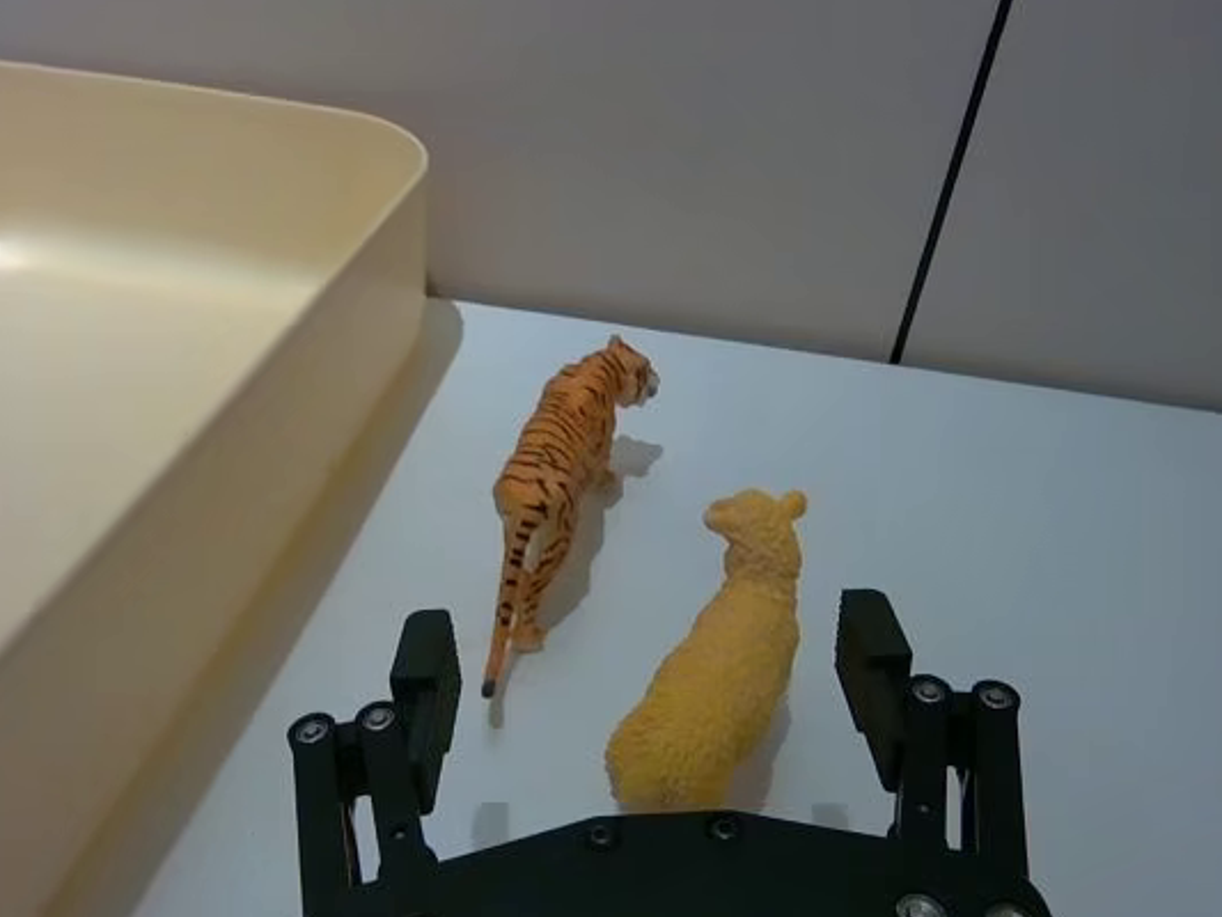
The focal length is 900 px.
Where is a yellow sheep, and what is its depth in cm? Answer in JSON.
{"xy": [725, 645], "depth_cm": 20.4}
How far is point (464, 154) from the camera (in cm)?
37.8
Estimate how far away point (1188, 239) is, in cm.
36.8
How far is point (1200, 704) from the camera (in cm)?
28.8
